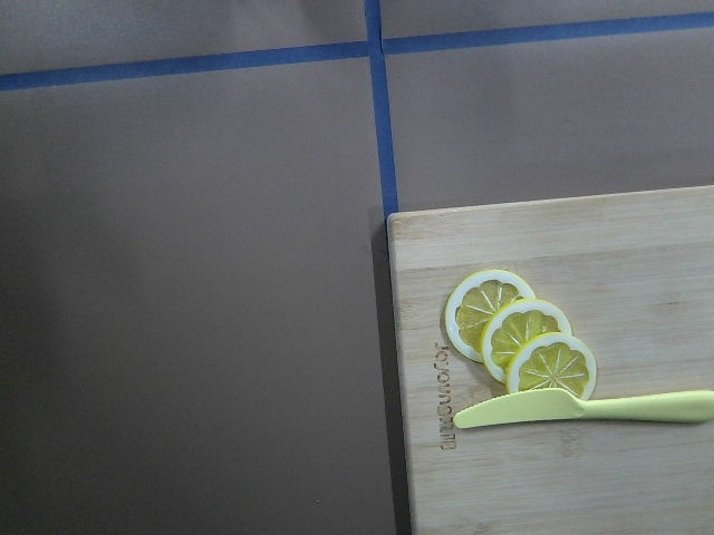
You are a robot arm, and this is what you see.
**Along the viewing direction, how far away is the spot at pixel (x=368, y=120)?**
About 33.4 centimetres from the camera.

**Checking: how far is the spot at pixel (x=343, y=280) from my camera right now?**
33.9 centimetres.

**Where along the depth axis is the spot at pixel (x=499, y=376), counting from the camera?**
Looks like 32.6 centimetres.

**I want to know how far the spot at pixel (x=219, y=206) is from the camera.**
Looks like 33.4 centimetres.

